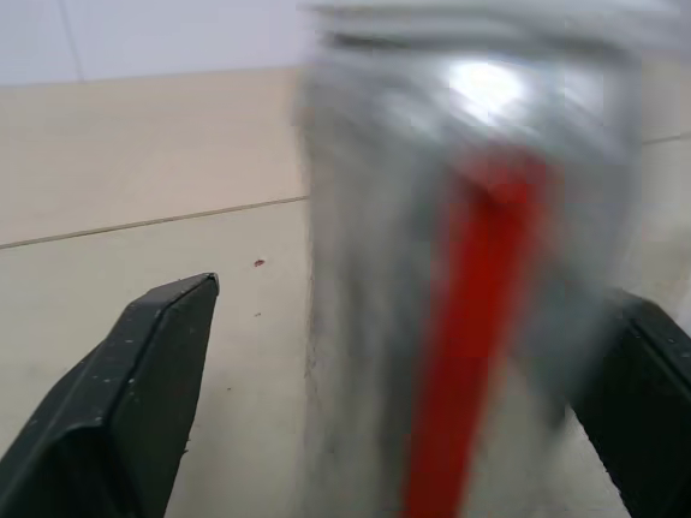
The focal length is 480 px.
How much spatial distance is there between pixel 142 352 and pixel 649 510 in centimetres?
7.7

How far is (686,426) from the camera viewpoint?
0.063m

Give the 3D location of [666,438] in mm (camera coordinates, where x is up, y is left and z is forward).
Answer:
(-25, -45, 66)

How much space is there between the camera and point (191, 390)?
8.3 cm

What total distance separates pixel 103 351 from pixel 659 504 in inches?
3.22

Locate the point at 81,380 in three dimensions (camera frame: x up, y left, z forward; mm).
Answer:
(-16, 35, 61)

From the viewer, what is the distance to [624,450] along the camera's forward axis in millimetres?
75

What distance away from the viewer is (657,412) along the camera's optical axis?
0.222 feet

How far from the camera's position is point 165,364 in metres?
0.070

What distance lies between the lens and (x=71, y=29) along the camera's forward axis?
49.7 centimetres

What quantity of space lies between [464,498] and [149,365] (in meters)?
0.052

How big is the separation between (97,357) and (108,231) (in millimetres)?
169

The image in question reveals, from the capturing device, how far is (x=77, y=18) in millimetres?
495

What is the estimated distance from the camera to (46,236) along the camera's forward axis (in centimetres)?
20.1

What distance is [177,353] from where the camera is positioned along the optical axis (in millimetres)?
76

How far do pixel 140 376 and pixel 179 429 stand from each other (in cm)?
1.8

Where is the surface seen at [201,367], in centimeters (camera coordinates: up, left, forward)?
(-2.1, 2.7, 8.9)
